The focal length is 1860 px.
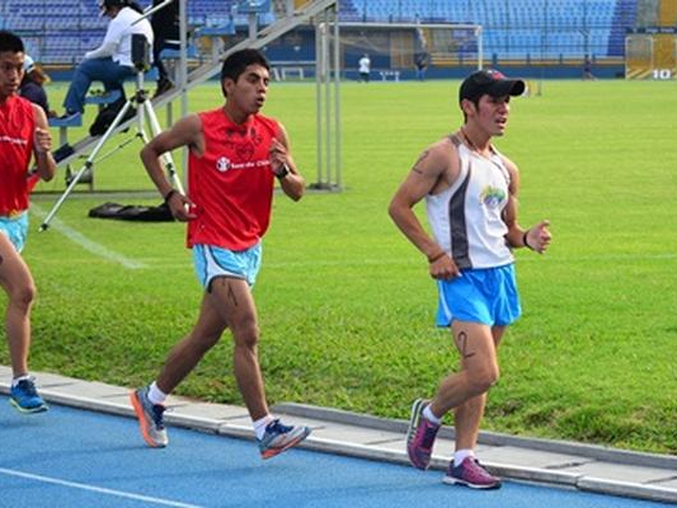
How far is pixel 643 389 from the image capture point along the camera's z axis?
32.4 feet

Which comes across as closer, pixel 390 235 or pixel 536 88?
pixel 390 235

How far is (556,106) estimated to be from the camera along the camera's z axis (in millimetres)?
53864

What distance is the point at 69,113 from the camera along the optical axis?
24.2 meters

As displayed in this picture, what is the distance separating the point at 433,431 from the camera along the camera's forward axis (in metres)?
8.71

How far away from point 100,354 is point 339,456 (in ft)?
10.8

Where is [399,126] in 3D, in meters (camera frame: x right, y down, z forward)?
(1.36, -2.85, 41.59)

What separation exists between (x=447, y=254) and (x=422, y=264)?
7840 millimetres

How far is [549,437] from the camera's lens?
942 cm

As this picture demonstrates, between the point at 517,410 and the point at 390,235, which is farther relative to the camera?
the point at 390,235

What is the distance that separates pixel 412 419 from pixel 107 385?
3.21 meters

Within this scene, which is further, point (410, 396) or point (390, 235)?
point (390, 235)

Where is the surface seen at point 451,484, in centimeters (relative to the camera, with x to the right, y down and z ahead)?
(52, 107, 863)

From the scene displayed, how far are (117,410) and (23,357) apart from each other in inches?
24.4

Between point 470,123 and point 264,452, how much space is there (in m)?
1.95

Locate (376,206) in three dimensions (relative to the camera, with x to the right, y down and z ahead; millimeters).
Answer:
(464, -580, 22655)

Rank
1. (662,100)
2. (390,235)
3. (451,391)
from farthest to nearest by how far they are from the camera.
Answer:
(662,100) → (390,235) → (451,391)

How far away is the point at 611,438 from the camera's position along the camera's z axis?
9.24m

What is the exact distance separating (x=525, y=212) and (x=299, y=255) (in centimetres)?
488

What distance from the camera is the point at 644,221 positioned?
800 inches

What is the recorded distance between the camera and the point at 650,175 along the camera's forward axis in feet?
87.0

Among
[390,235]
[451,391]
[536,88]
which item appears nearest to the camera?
[451,391]

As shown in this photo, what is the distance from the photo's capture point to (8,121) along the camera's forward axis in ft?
34.6
